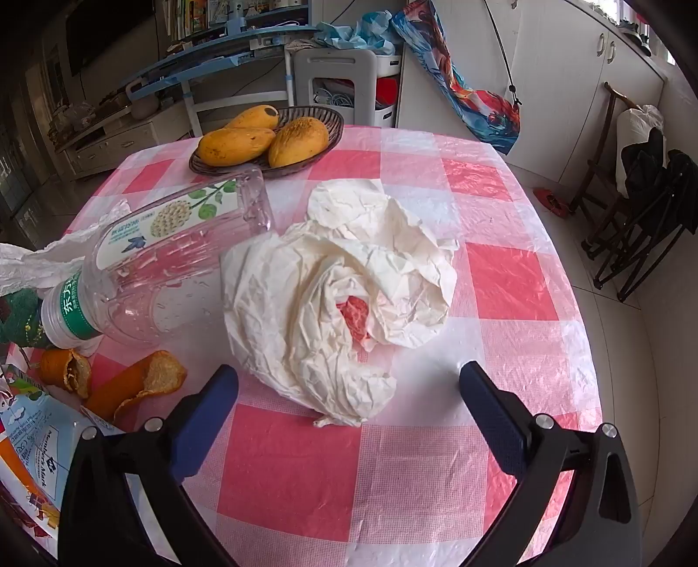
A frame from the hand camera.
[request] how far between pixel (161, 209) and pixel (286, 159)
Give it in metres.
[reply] Straight line: 0.119 meters.
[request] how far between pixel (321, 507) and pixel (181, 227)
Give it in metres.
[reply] Straight line: 0.126 meters.
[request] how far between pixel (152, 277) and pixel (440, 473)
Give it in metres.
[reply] Straight line: 0.142 meters.
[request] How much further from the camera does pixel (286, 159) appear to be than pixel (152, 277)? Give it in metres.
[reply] That's about 0.103 meters.
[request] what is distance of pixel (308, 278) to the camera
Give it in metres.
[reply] The depth is 0.086 meters.
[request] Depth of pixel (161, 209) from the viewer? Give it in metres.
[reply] Pixel (161, 209) sits about 0.097 meters away.
